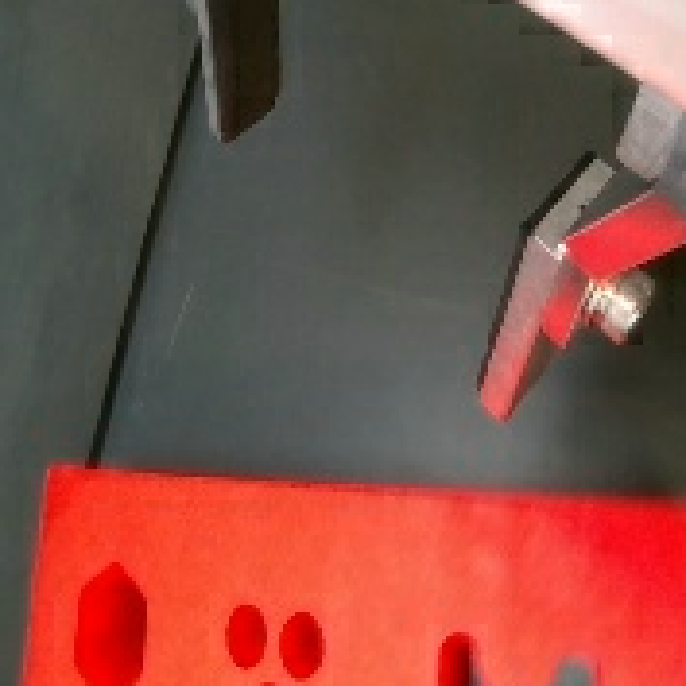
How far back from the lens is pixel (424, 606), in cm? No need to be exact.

18 cm.

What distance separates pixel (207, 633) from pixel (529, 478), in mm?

120 mm.

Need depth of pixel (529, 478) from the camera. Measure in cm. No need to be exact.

22 cm.

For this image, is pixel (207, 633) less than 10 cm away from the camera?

No.

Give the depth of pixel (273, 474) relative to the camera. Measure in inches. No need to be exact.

10 in.

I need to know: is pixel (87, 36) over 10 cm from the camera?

Yes.

